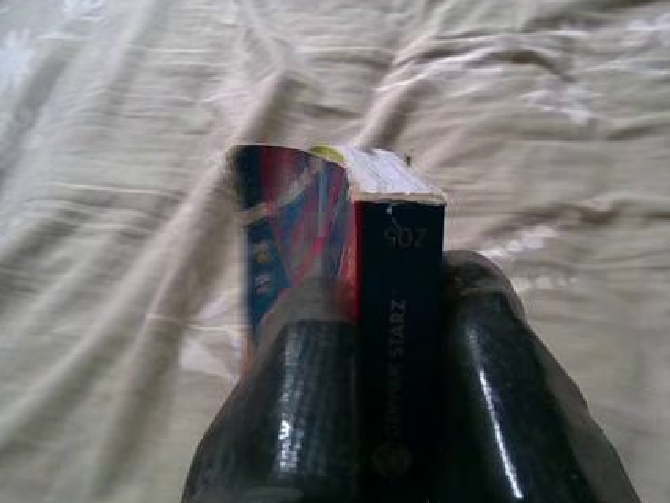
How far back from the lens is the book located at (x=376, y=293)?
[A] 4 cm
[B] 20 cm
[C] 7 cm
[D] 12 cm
[C]

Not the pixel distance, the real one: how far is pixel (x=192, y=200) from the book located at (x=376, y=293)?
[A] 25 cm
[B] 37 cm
[B]

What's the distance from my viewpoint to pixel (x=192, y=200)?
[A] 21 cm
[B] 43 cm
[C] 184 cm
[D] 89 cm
[B]

